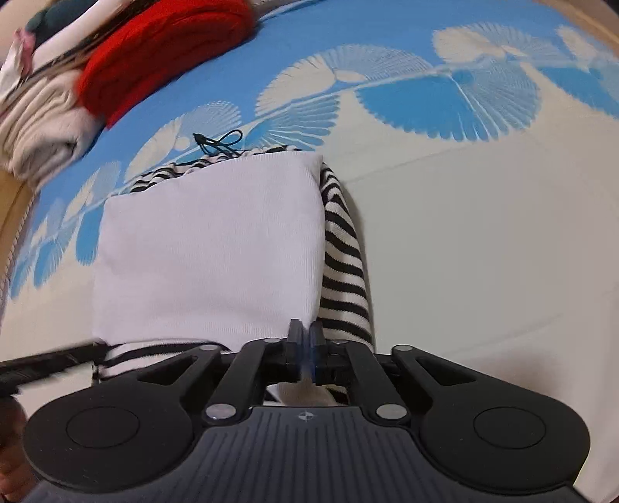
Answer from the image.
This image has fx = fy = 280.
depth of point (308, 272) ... 17.3 cm
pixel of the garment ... (209, 248)
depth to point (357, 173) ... 28.3 cm
